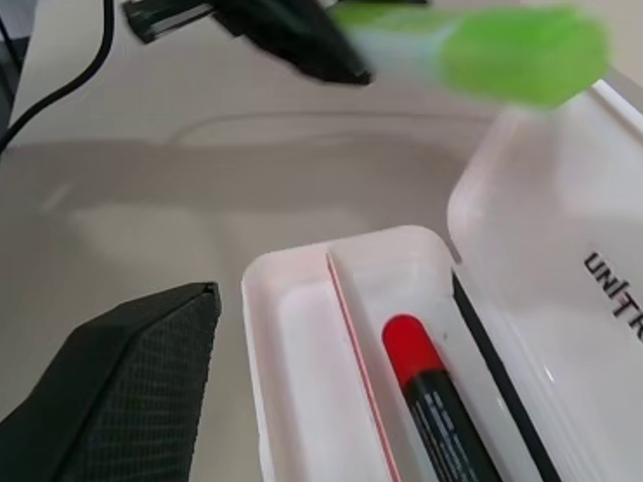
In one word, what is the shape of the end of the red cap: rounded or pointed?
Rounded
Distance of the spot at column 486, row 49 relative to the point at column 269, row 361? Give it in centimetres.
14.7 centimeters
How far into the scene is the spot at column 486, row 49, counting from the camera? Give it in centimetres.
16.4 centimeters
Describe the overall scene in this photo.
An open white case with a divider sits on a pale surface, with a black marker with a red cap inside it. A blurry bright green object is near the top beside a dark gripper part, and another dark textured piece is at the lower left. A black cable curves through the upper left corner.
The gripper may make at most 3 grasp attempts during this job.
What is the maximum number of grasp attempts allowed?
3 grasp attempts
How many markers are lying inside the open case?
There is one marker inside the case.
